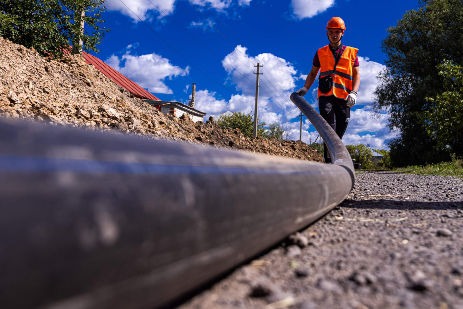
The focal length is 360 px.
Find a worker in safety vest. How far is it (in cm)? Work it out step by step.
Location: (334, 79)
Edges: (330, 161), (336, 17)
Size in the image = √((336 - 330)² + (161 - 17)²) = 144 px
True size ≈ 175.9 cm
Distance from the camera = focal length × true size / size in the image = 360 × 175.9 / 144 = 439.8 cm
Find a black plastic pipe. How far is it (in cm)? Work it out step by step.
Location: (325, 134)
Edges: (295, 93), (353, 180)
Size in the image = √((353 - 295)² + (180 - 93)²) = 105 px
True size ≈ 113.6 cm
Distance from the camera = focal length × true size / size in the image = 360 × 113.6 / 105 = 389.5 cm
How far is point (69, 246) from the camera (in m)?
1.575
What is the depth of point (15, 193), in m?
1.548
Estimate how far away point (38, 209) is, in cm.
155.8
